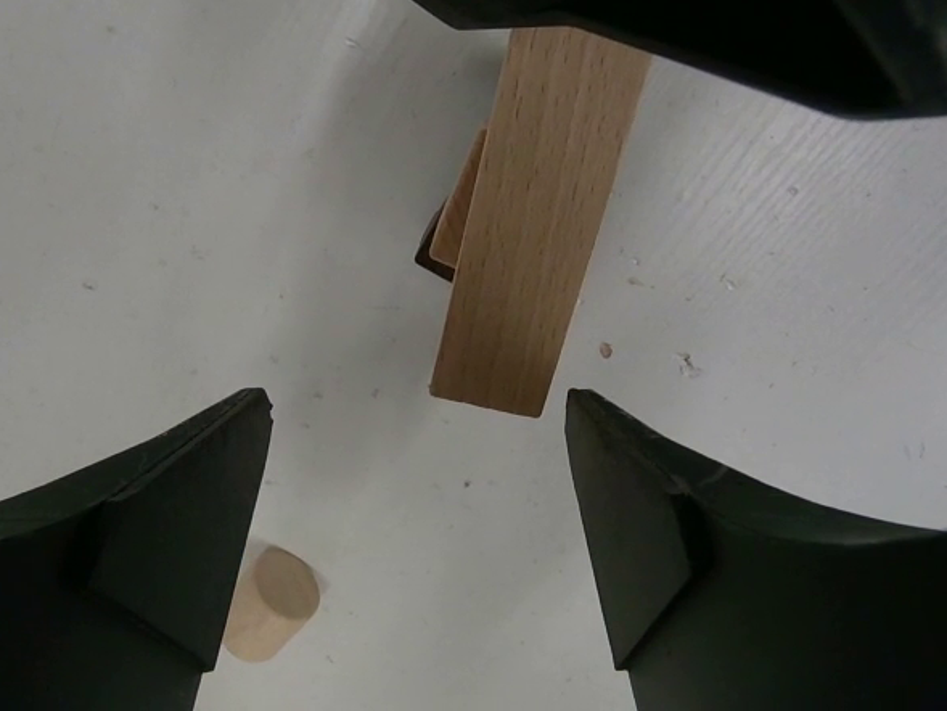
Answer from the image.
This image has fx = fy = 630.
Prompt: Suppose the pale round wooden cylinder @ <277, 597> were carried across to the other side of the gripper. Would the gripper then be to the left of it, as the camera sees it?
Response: yes

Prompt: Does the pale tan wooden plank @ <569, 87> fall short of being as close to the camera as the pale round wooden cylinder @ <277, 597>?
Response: no

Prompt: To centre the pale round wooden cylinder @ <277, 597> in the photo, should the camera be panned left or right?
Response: left

